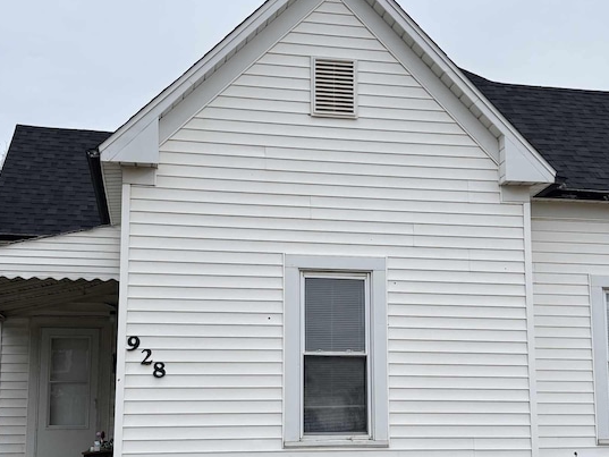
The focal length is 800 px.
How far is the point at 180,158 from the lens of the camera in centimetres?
831

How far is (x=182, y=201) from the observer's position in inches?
323

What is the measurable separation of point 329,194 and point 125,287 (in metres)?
2.31

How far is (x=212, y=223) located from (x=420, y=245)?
2211mm

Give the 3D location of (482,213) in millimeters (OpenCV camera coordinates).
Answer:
(1954, -159, 8749)

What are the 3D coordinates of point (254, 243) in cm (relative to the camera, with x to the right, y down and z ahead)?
(-51, 16, 824)

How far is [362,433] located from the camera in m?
8.11

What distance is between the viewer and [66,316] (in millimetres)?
10958

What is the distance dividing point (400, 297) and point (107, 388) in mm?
4785

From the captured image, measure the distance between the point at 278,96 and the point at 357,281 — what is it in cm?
214

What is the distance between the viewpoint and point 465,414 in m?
8.21

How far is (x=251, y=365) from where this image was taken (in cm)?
794

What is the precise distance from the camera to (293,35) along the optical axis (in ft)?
28.9

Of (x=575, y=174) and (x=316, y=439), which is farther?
(x=575, y=174)

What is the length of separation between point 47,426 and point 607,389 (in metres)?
7.31

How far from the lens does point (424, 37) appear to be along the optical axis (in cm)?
879

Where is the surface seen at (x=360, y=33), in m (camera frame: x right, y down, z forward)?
(0.61, -2.12, 8.94)

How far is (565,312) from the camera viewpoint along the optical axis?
9236mm

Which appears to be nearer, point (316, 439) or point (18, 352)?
point (316, 439)

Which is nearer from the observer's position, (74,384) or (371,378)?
(371,378)

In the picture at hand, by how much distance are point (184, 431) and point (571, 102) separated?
7346mm
